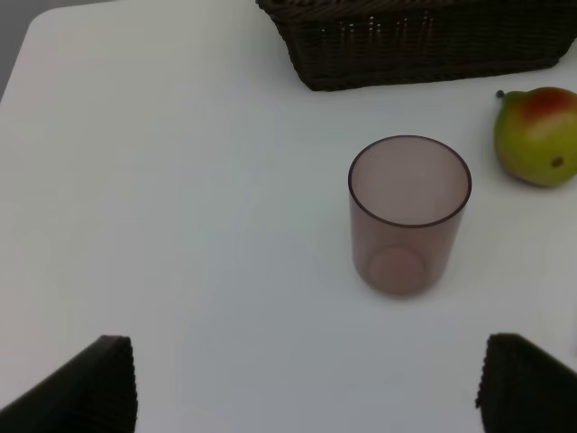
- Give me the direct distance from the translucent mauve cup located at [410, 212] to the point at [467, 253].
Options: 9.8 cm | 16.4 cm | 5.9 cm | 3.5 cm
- 5.9 cm
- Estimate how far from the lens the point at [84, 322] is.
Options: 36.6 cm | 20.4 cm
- 36.6 cm
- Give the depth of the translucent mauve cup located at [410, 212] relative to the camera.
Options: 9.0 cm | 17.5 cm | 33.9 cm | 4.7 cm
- 33.9 cm
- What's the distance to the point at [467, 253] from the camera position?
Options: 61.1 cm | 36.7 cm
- 36.7 cm
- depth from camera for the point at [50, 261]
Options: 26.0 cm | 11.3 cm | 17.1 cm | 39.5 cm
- 39.5 cm
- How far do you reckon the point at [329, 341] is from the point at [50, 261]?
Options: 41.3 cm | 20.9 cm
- 20.9 cm
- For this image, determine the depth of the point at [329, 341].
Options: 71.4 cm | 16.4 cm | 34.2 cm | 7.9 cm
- 34.2 cm
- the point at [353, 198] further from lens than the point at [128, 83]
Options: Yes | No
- No
